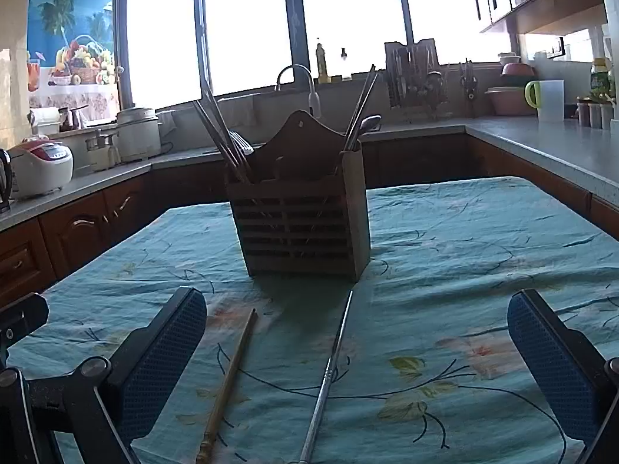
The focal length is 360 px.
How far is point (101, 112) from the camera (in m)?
1.943
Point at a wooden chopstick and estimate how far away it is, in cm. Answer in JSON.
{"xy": [211, 424], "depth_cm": 18.6}
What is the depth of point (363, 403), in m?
0.207
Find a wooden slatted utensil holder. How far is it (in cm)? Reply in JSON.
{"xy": [303, 222], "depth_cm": 38.4}
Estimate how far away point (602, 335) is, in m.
0.214
